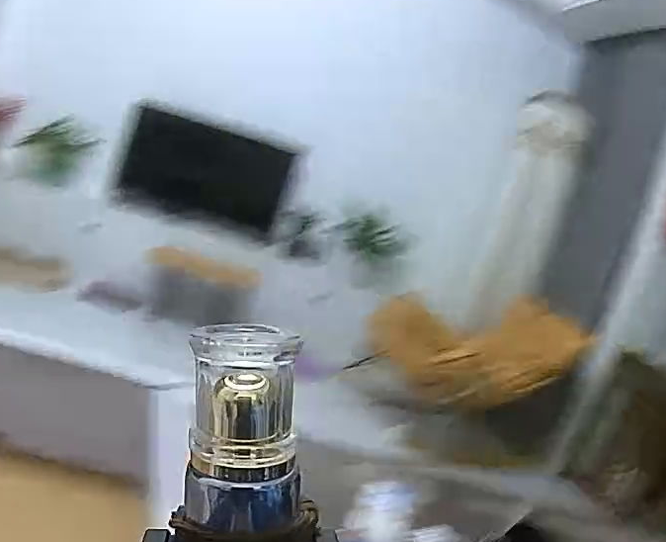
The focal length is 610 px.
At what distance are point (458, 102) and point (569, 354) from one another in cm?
160.5

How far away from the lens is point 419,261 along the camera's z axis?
348.0cm

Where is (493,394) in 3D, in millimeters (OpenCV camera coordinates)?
(642, 461, 2332)

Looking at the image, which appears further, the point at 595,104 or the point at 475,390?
the point at 595,104

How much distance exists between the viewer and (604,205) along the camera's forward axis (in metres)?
3.12

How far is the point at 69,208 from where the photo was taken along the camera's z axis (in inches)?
115.10

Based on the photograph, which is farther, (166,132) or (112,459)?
(166,132)

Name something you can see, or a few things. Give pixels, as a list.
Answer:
- clear cap (245, 409)

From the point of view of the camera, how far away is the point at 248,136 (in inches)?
128.53

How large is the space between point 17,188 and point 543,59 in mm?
3099

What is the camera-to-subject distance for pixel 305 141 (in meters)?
3.32

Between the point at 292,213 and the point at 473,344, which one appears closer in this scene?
the point at 473,344

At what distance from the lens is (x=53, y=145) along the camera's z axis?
308.2 cm

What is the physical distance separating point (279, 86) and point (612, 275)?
2.00 metres

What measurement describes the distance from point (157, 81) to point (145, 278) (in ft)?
3.59

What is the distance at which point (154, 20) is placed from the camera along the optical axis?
3.09m

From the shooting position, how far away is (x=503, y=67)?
343.5 centimetres

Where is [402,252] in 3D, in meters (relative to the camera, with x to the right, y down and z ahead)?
(0.394, -0.109, 3.459)
